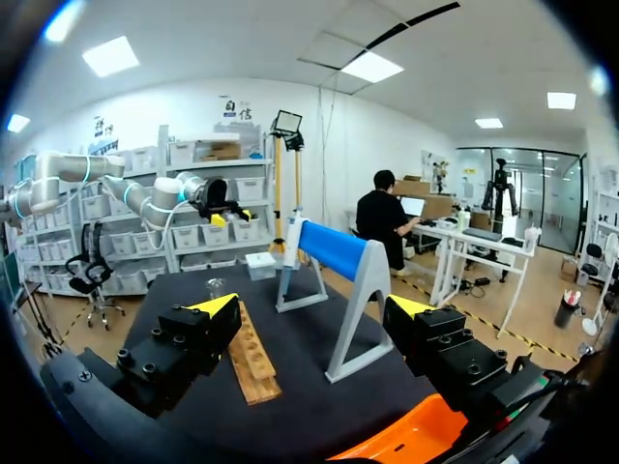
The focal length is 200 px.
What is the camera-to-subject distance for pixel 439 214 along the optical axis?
2975 mm

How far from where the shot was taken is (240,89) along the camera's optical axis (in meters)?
2.105

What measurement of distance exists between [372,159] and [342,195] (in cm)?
88.0

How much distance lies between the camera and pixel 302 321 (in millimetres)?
506

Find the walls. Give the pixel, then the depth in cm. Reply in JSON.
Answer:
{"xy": [359, 125], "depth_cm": 297.8}

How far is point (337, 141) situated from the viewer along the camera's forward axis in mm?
2849

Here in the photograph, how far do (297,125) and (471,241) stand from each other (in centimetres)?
191.1

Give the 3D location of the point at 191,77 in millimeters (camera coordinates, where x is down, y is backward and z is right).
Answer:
(-1898, -1734, -1572)

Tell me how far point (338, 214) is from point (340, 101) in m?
1.793

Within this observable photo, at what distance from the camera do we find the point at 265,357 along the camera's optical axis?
0.283m

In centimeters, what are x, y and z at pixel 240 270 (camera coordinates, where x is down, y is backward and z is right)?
(19.3, -83.5, -31.9)

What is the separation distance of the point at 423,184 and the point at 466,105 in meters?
1.809

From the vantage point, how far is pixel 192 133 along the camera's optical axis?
6.468 ft

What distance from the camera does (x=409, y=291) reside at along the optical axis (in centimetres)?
197.1

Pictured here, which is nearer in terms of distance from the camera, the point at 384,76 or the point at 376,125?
the point at 384,76

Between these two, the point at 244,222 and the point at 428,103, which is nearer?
the point at 244,222

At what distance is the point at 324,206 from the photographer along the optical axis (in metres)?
2.910

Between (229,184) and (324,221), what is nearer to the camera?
(229,184)
